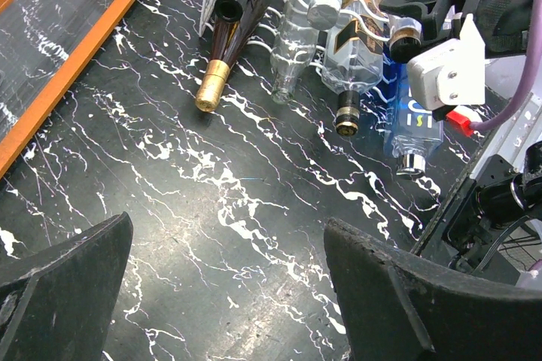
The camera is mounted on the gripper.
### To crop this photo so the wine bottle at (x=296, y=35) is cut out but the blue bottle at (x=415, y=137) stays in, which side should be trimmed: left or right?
left

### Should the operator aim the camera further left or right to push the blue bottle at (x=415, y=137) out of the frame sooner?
left

